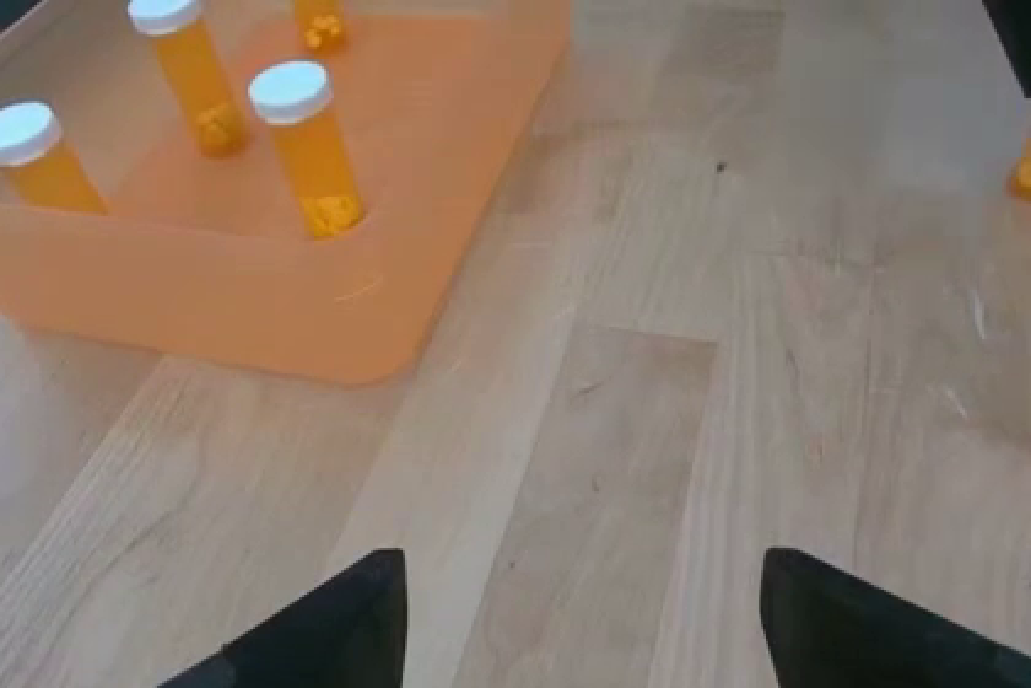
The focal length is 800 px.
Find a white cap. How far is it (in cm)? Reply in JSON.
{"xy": [290, 89], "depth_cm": 25.5}
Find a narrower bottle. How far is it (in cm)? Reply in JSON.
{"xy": [15, 136], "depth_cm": 25.6}
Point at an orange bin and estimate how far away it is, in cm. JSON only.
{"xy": [192, 273], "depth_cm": 22.8}
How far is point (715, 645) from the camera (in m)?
0.201
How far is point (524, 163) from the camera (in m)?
0.322
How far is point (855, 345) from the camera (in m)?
0.252
